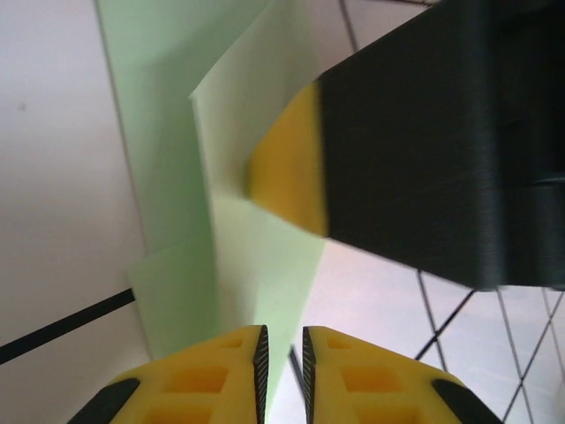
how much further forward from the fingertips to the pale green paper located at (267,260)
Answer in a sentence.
Only counting the approach direction, the pale green paper located at (267,260) is forward of the fingertip plane by 4.5 centimeters.

